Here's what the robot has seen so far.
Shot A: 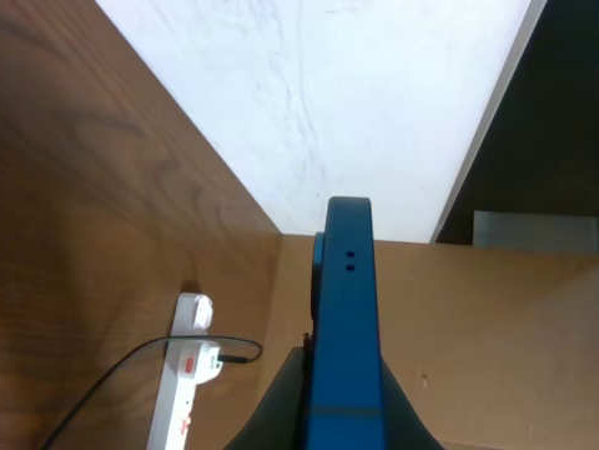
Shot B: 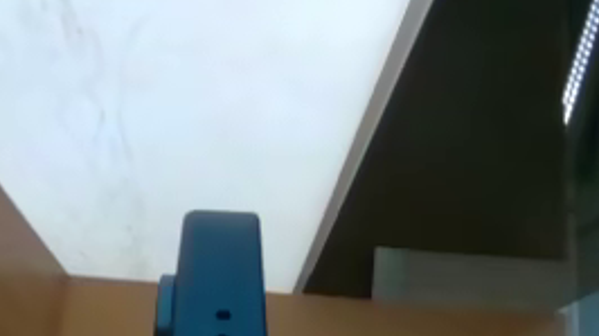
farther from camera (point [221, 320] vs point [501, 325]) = point [501, 325]
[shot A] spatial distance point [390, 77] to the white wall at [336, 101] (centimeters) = 7.4
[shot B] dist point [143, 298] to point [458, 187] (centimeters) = 51.9
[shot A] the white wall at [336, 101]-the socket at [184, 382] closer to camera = white wall
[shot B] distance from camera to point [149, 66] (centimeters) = 52.0
